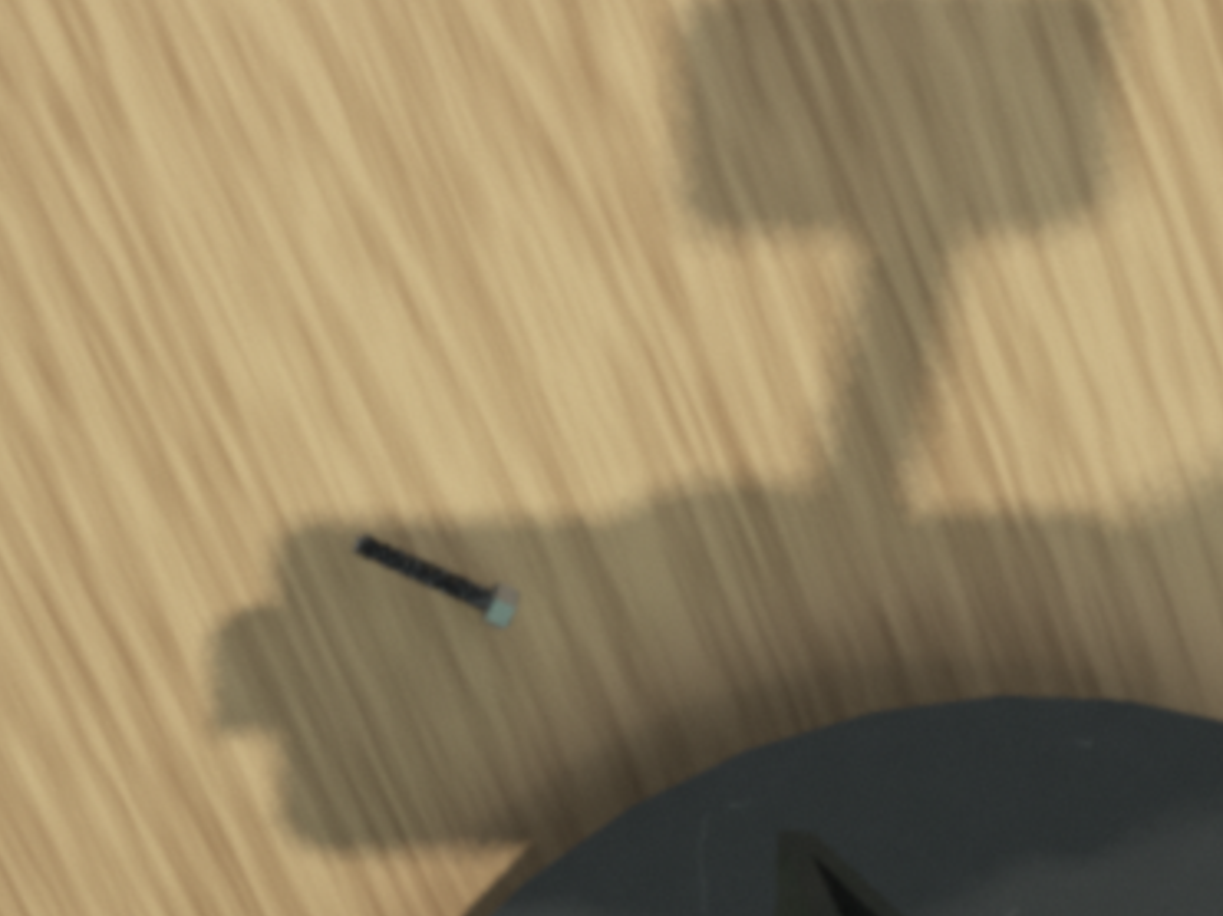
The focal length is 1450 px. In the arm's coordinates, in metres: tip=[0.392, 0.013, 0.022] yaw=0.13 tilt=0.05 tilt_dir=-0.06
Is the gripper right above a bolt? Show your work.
Bolt: pixel (443, 581)
Where the gripper would land: (389, 603)
Error right in the image ≈ 0.009 m
Error up in the image ≈ 0.005 m
Image right, in the arm's axes = (cos(yaw), sin(yaw)) = (cos(0.13), sin(0.13)) = (0.992, 0.130)
Image up, in the arm's axes = (-sin(yaw), cos(yaw)) = (-0.130, 0.992)
Move = error right * image right + error up * image up = 0.009 * (0.992, 0.130) + 0.005 * (-0.130, 0.992) = (0.008, 0.006) m
New position = tip + move = (0.392, 0.013) + (0.008, 0.006) = (0.400, 0.019) m
Distance to move = sqrt(0.008^2 + 0.006^2) = 0.010 m
Lined up (within 0.02 m)? 0.010 < 0.02, so yes
